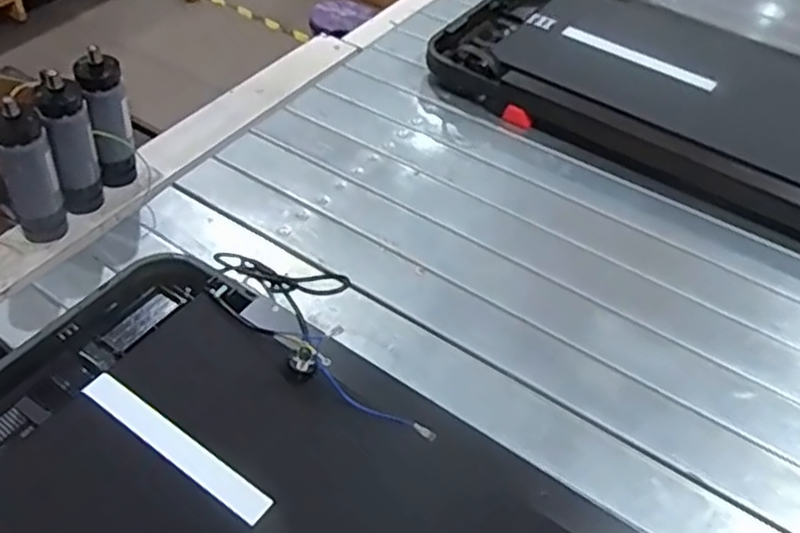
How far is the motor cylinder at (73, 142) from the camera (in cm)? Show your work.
Endpoints: (49, 69), (92, 212)
True span ≈ 22.9 cm
Span in the image = sqrt((92 - 49)^2 + (212 - 69)^2) = 149 px
Focal length ≈ 730 px
Distance = focal length * true span / span in the image = 730 * 22.9 / 149 = 112.2 cm
